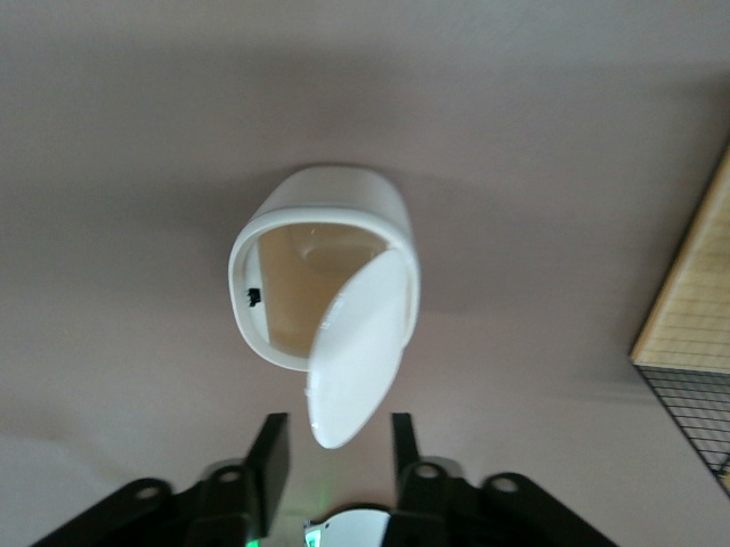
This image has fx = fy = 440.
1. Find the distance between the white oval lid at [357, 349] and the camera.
Approx. 10.3in
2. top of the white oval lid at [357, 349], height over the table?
Approx. 9.0in
